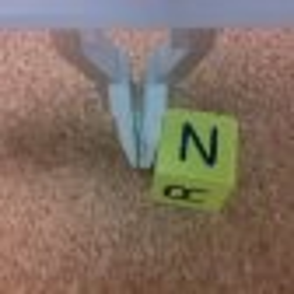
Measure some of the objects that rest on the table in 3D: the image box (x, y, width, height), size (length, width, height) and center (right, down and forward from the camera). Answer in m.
- yellow-green letter cube: [150, 108, 88, 102]; [0.033, 0.031, 0.039]; [0.021, 0.008, 0.170] m

